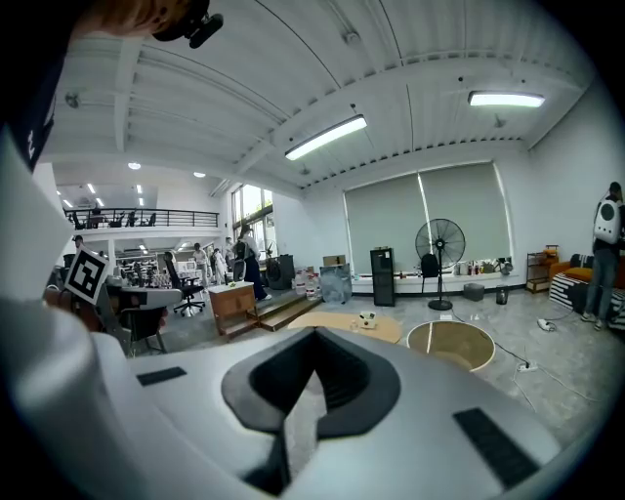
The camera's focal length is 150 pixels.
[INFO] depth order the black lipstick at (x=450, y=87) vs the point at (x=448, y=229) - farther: not found
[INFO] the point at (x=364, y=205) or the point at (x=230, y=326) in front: point at (x=230, y=326)
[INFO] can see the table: YES
